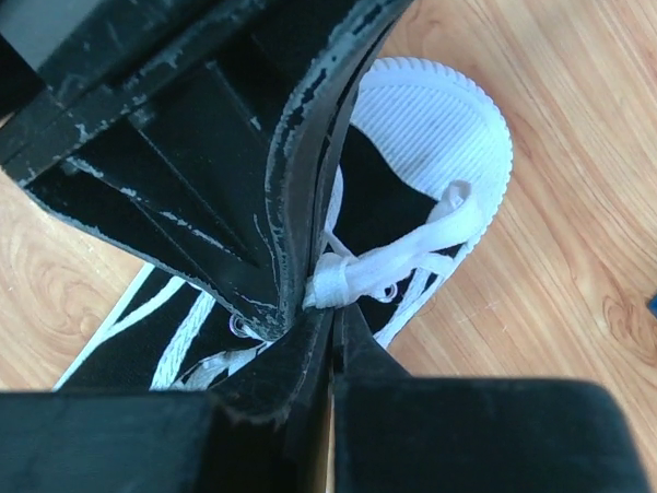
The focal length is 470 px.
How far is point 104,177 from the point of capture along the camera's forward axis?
9.2cm

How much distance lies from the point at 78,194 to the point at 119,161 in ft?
0.067

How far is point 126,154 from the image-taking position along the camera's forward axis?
0.094m

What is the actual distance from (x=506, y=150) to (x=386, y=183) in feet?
0.154

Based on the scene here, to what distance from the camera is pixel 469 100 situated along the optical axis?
16.4 cm

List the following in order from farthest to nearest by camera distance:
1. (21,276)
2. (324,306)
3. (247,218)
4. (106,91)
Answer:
(21,276), (324,306), (247,218), (106,91)

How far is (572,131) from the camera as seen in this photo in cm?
21.1

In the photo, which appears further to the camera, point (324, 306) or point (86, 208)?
point (324, 306)

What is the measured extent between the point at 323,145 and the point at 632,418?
23.4cm

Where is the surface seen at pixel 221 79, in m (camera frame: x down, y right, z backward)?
(-0.024, -0.015, -0.068)

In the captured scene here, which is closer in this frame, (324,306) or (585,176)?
(324,306)

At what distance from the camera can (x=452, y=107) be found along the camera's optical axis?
162 mm

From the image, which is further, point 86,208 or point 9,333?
point 9,333

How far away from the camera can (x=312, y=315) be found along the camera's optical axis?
0.127 meters

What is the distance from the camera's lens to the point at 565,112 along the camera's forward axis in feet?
0.689

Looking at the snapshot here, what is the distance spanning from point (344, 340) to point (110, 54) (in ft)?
0.237

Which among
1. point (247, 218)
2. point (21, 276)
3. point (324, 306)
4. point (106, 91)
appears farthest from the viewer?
point (21, 276)

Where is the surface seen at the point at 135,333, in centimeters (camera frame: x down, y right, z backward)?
(2.7, -6.0, -14.8)

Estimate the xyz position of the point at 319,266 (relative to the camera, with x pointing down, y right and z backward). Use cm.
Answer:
(0.5, -0.2, -12.9)

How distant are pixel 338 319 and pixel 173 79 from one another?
7.5cm

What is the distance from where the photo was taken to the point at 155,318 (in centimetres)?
14.8

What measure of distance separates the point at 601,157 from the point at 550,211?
36mm

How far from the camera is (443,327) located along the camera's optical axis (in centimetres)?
21.5
